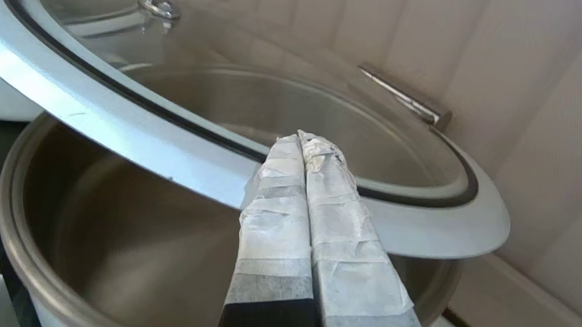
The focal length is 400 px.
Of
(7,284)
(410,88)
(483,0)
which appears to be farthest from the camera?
(410,88)

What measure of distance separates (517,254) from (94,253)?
378mm

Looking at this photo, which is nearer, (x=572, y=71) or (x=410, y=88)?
(x=572, y=71)

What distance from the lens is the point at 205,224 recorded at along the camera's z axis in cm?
35.6

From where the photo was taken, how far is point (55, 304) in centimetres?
17.9

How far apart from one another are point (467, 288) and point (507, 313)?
0.124ft

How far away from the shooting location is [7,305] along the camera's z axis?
0.911 feet

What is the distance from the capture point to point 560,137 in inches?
12.87

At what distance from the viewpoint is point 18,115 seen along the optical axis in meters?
0.433

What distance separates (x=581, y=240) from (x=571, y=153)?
75 millimetres

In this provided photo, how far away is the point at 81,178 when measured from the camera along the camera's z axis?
331 millimetres

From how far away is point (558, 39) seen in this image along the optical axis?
308 millimetres

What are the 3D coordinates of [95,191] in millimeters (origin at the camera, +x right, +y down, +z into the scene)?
(-174, 25, 339)

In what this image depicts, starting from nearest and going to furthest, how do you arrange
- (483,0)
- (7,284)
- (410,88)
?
(7,284), (483,0), (410,88)

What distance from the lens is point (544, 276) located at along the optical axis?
1.194ft

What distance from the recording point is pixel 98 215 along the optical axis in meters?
0.329

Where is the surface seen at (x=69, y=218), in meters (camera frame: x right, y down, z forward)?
(-0.180, 0.045, 0.306)

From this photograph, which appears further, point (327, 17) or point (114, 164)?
point (327, 17)

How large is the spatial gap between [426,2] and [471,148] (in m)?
0.146

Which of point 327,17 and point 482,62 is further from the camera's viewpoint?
point 327,17

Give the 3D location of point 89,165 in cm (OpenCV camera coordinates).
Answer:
(-18.0, 0.2, 34.0)

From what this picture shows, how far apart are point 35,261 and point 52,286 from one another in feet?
0.064

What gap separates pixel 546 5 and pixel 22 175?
39.7 centimetres
